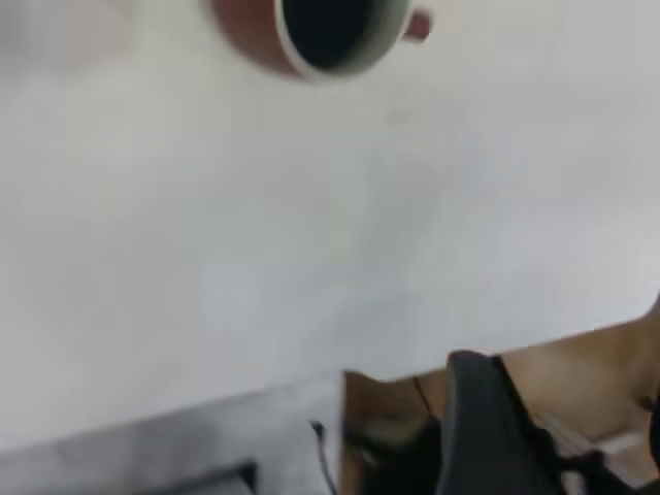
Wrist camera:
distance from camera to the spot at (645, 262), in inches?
It's 29.3 inches away.
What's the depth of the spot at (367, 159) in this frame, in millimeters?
I'd estimate 472 millimeters.
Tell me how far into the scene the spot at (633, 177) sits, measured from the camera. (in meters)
0.658 meters or so.
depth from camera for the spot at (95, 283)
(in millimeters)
Looks like 405 millimeters.
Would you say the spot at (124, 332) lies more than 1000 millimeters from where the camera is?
no
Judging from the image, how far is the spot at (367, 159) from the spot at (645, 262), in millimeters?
Looks like 441 millimeters.
